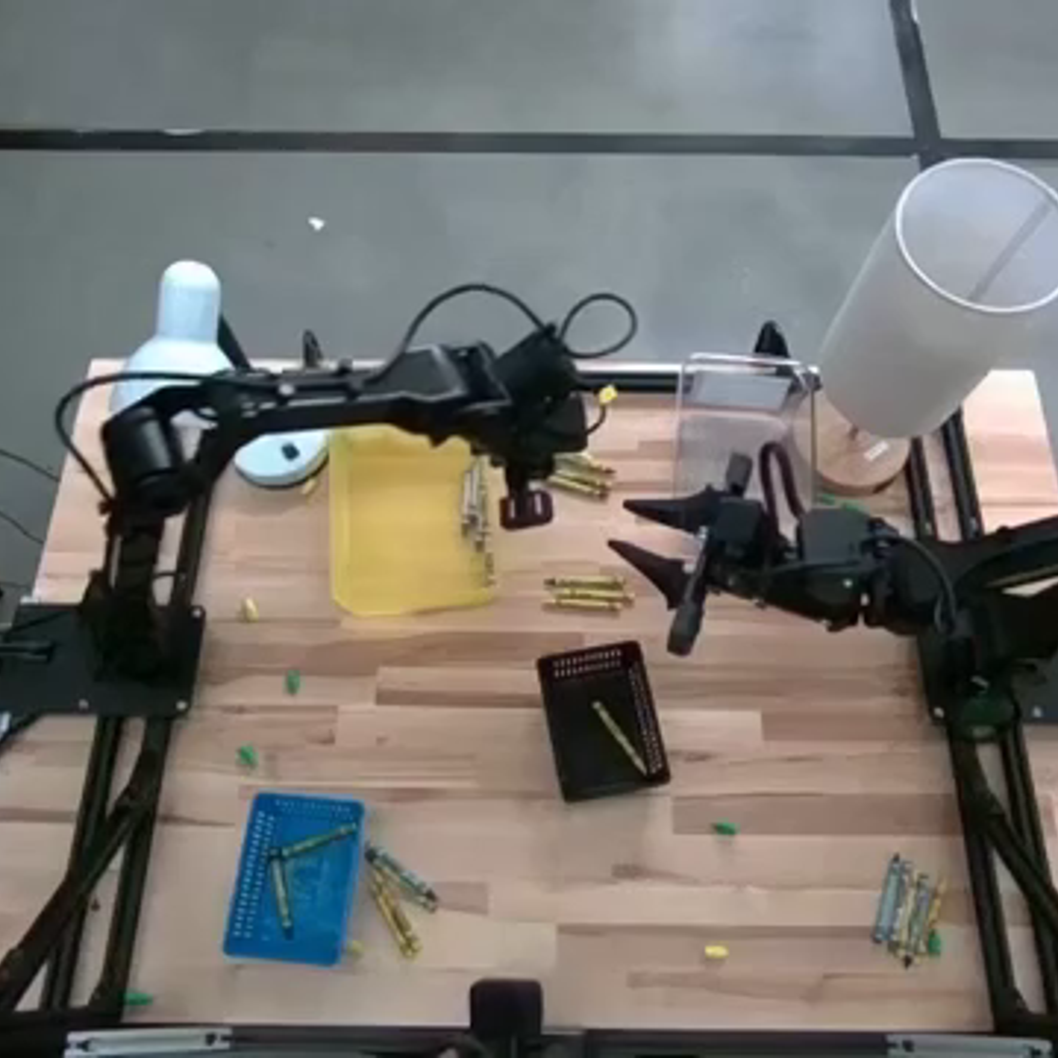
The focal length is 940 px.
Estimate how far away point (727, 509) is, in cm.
75.5
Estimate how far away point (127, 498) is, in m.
0.720
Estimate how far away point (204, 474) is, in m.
0.728
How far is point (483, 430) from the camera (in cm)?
88.8
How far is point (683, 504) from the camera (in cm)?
82.7
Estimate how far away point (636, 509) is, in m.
0.843
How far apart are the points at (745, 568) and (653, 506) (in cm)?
12.3
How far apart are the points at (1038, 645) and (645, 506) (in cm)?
40.0
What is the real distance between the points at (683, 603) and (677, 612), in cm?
0.9
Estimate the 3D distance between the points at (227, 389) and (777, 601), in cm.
47.9
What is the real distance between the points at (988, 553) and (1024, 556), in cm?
2.6
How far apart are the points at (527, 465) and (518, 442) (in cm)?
6.9
